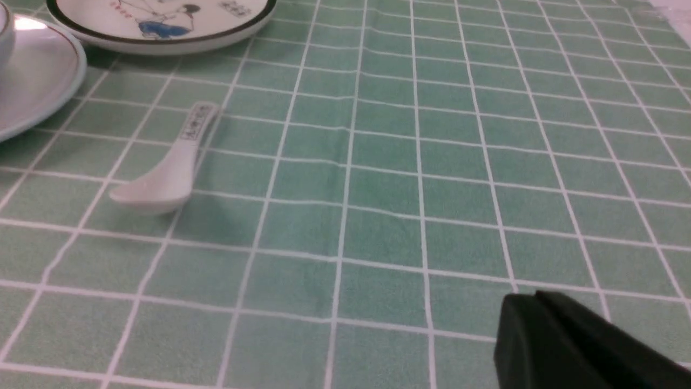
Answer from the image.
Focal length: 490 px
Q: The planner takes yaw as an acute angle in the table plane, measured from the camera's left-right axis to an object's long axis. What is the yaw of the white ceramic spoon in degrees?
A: 86
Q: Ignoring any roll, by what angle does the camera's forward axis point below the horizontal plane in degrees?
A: 45
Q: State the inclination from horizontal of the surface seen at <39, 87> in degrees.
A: 15
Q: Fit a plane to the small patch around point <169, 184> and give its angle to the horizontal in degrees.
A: 16
